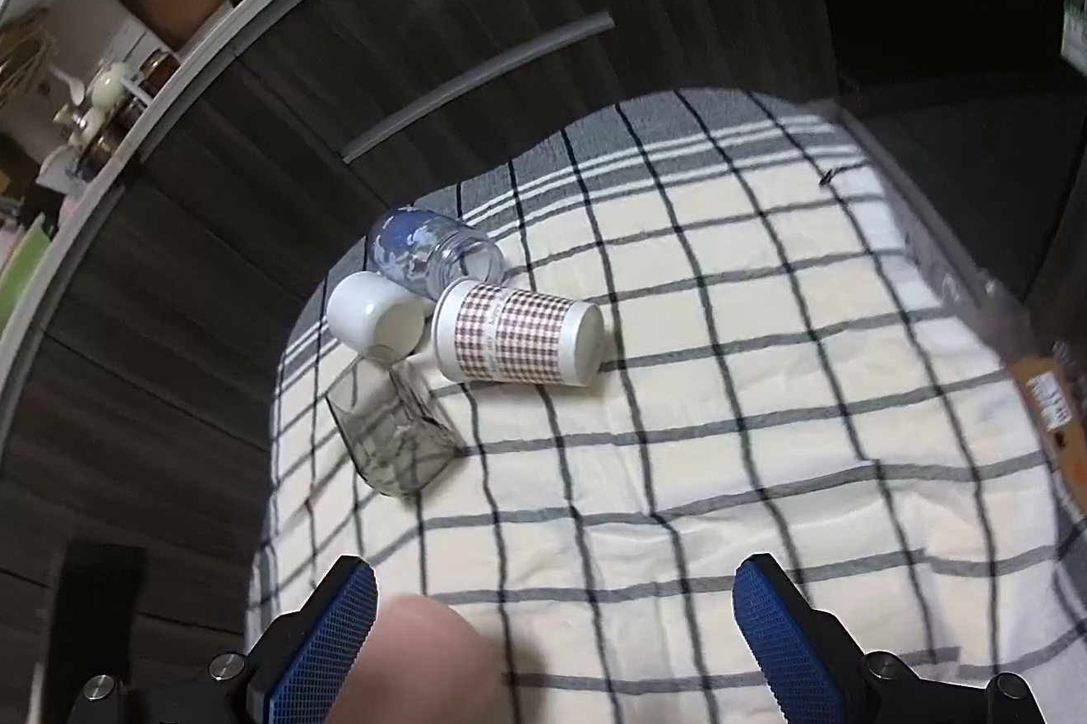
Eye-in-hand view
> in the frame, does the paper cup located at (489, 332) sit left or right of the cloth located at (786, 395)?
left
> Hey, can you tell me if the paper cup located at (489, 332) is wider than 3.6 cm? (Y/N)
Y
> which way does the white cup located at (375, 317) need to move to get to the cloth located at (786, 395)? left or right?
right
